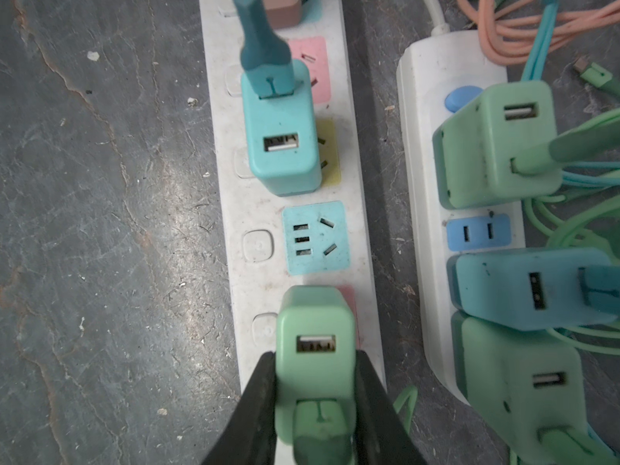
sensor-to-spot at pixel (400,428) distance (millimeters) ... 65
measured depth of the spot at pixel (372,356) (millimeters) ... 139
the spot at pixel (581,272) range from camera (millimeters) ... 92
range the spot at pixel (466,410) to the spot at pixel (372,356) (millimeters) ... 87
